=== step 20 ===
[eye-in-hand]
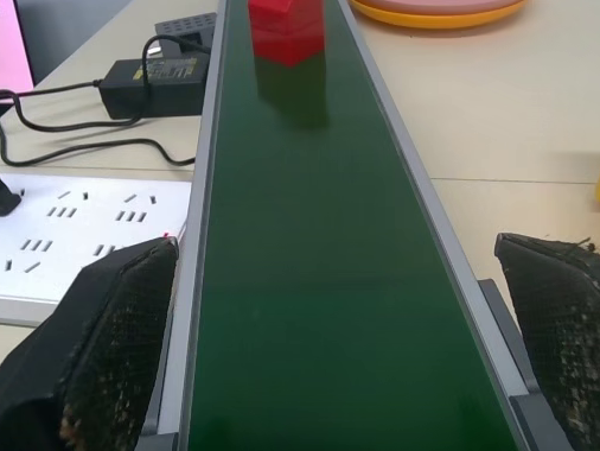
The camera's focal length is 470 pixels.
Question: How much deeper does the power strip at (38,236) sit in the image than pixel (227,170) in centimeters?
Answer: 4.7 cm

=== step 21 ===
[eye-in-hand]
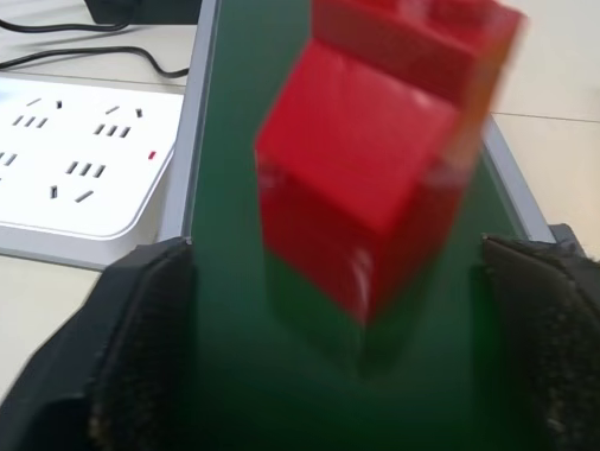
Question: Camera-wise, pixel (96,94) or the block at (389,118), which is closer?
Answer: the block at (389,118)

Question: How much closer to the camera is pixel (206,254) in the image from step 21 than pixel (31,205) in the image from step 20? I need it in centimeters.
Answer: 16.1 cm

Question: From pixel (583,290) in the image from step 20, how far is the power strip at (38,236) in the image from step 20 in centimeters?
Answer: 25.5 cm

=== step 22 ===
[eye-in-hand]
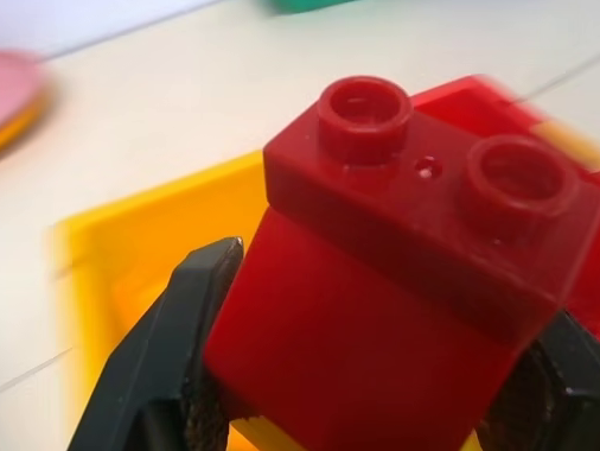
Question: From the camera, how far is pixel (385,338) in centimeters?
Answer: 6.2 cm

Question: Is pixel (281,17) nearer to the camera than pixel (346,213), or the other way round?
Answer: pixel (346,213)

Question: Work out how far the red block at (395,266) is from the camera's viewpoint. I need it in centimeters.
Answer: 6.1 cm

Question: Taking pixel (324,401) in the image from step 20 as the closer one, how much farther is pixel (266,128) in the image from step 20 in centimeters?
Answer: 10.3 cm

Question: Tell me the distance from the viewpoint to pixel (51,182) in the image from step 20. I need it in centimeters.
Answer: 28.5 cm

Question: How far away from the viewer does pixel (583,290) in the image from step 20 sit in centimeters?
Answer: 7.2 cm

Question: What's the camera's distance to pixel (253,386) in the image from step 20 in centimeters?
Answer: 12.6 cm

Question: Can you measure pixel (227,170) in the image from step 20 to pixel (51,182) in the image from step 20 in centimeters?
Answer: 14.7 cm

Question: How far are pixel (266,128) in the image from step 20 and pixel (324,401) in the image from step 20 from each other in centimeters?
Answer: 14.0 cm

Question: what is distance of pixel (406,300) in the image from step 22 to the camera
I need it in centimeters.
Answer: 6.2 cm

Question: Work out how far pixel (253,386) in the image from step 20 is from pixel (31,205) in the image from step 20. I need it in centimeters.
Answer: 21.0 cm

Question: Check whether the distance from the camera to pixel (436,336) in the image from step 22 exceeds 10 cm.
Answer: no

